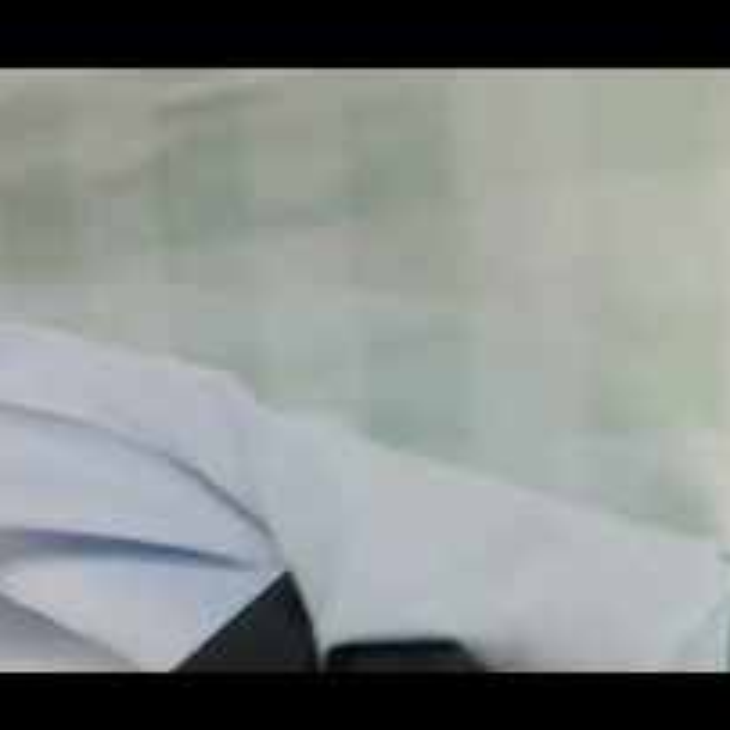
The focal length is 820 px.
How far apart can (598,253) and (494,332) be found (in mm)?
43

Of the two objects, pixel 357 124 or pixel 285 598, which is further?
pixel 357 124

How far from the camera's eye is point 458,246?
297 millimetres

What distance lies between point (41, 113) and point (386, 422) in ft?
0.639

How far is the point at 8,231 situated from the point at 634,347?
263 mm

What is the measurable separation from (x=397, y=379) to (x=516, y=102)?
0.103m

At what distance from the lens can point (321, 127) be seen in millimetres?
308

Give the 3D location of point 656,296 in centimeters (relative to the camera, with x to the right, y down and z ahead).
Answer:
(9.5, -2.2, 27.7)

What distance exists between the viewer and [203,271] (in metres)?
0.331

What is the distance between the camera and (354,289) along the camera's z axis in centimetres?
31.1

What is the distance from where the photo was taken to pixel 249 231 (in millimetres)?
322

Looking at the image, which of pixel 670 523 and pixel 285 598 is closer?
pixel 285 598

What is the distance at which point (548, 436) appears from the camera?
0.960ft

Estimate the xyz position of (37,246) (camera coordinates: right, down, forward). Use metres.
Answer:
(-0.142, -0.052, 0.355)

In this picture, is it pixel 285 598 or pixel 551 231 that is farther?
pixel 551 231

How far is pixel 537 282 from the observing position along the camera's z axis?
0.948ft

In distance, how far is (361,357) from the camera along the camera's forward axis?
313 millimetres

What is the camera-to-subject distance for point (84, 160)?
34.2cm

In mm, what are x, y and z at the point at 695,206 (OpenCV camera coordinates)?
(104, -50, 271)

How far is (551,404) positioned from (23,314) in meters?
0.232

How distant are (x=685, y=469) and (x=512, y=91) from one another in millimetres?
138
